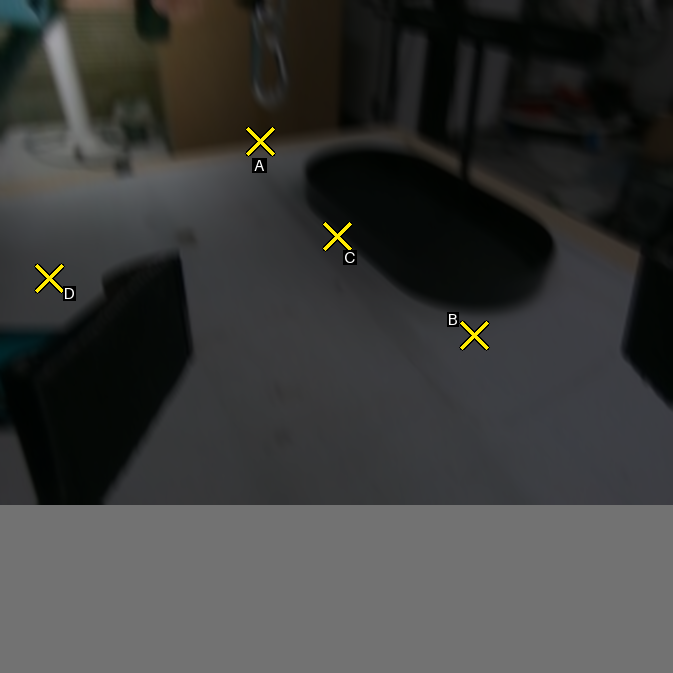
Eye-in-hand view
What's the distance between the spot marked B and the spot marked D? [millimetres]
Around 337 mm, point to point.
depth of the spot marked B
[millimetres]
328 mm or so.
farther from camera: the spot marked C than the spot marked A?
no
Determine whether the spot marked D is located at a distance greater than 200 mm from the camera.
yes
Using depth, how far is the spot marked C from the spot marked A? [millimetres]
My estimate is 1715 mm.
